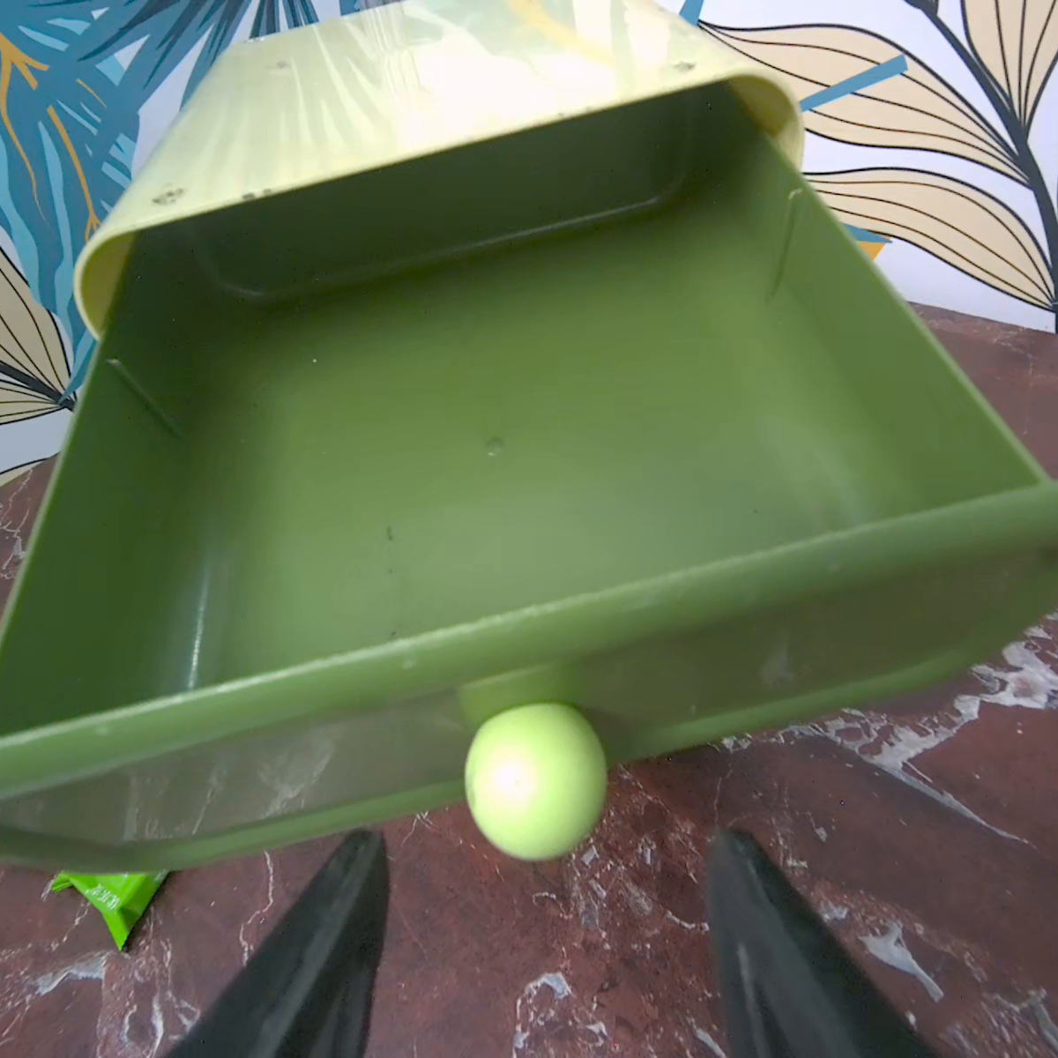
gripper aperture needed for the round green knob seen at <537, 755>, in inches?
about 0.8 inches
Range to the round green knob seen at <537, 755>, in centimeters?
about 8.8 centimeters
